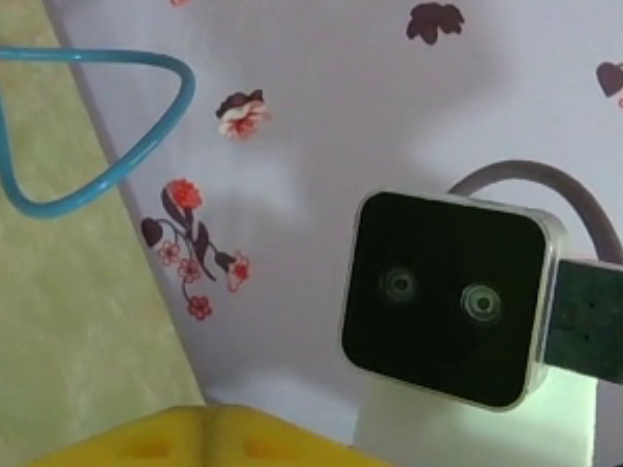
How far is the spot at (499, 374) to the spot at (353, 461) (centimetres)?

10.9

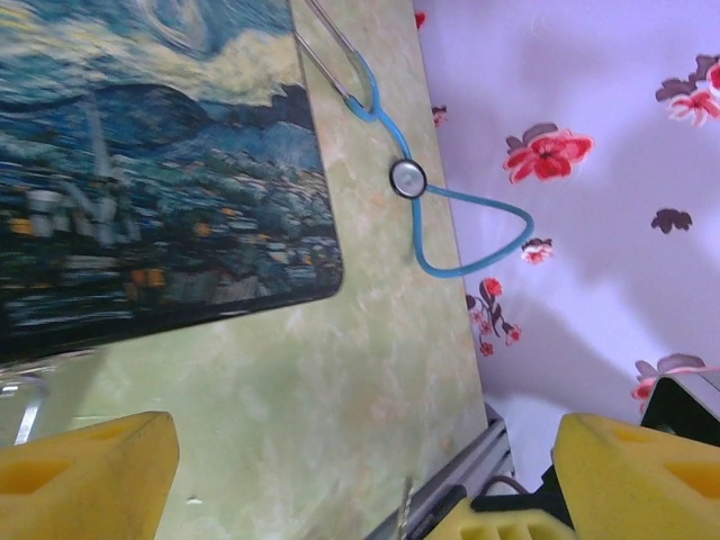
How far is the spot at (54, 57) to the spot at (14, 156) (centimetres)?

2.9

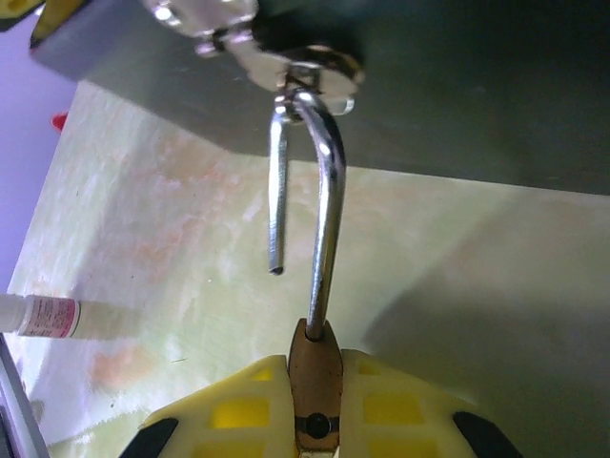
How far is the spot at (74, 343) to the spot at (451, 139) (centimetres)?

29.0

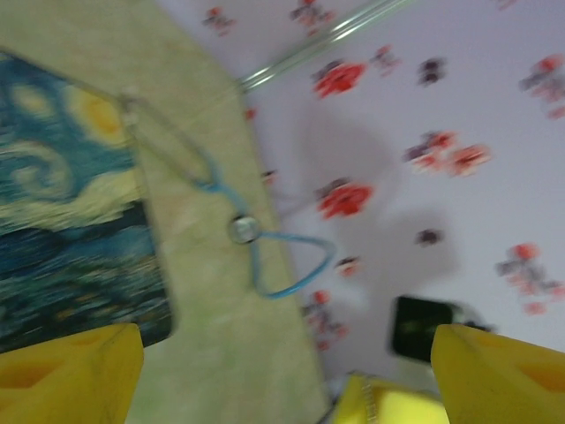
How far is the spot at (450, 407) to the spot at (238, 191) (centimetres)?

54.0

